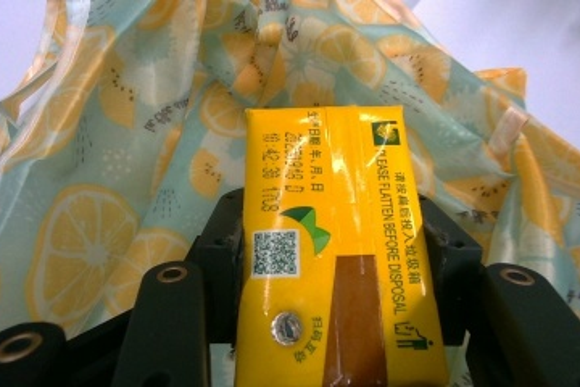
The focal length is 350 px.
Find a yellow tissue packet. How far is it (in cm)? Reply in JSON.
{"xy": [340, 326], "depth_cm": 7.0}
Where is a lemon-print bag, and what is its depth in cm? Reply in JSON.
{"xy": [111, 165], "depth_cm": 12.6}
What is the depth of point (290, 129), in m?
0.090
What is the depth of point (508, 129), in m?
0.124
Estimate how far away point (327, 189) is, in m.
0.083
